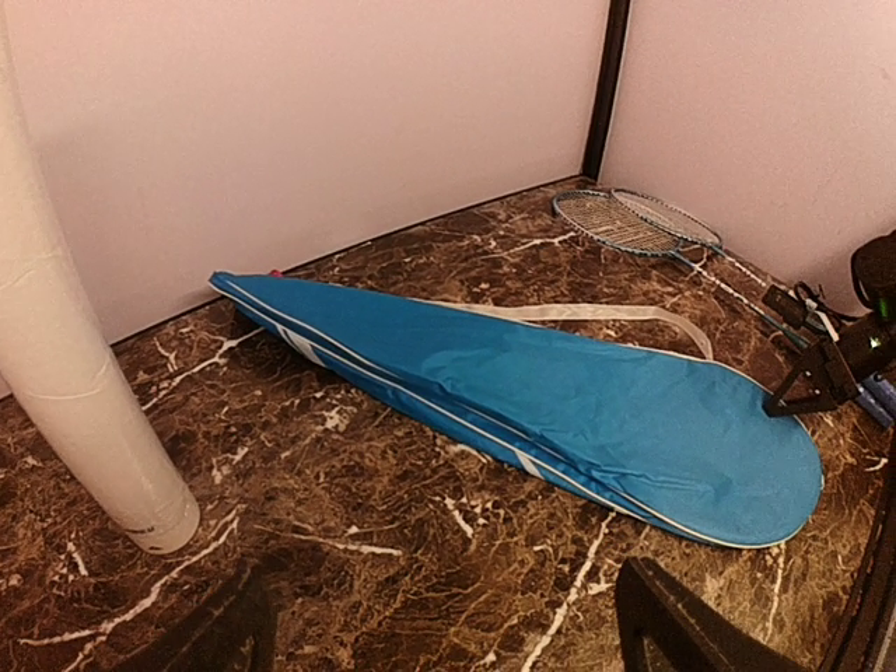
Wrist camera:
How far does the tube sit from the gripper fingertips? Round it. Tell me briefly. Approximately 9 inches.
